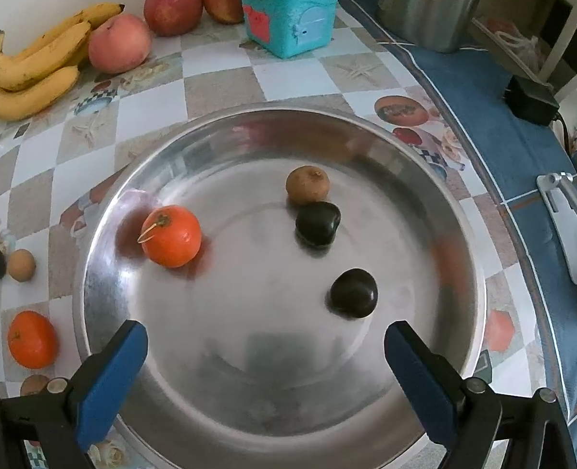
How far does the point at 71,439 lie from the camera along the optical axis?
4.0 cm

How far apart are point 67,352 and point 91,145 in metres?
0.177

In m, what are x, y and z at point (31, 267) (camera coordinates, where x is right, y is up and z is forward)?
(-0.196, -0.024, 0.163)

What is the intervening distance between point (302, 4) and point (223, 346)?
276 mm

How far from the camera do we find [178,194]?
0.189 m

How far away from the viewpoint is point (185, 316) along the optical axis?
16.5cm

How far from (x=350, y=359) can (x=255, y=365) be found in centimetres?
5.5

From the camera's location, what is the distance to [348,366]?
0.157 meters

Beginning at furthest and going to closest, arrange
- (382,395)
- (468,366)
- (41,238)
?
(41,238) → (382,395) → (468,366)

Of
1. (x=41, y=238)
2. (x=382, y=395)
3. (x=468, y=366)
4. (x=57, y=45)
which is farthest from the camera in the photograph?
(x=57, y=45)

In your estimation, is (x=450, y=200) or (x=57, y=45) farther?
(x=57, y=45)

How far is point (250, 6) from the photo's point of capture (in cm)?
22.3

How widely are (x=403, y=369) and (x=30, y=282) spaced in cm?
25.7

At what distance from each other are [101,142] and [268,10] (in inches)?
7.53

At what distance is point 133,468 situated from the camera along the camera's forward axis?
123mm

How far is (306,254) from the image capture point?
18.3cm

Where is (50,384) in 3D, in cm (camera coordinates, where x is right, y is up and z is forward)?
(-6.6, -4.3, 5.5)

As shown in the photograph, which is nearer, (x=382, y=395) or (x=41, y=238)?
(x=382, y=395)

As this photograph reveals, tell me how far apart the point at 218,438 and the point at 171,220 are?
127 mm

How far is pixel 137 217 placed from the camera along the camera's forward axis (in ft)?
0.565

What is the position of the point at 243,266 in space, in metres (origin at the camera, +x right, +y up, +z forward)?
(-0.027, -0.020, 0.179)

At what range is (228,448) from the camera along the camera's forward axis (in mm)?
128

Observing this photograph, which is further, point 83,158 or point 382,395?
point 83,158
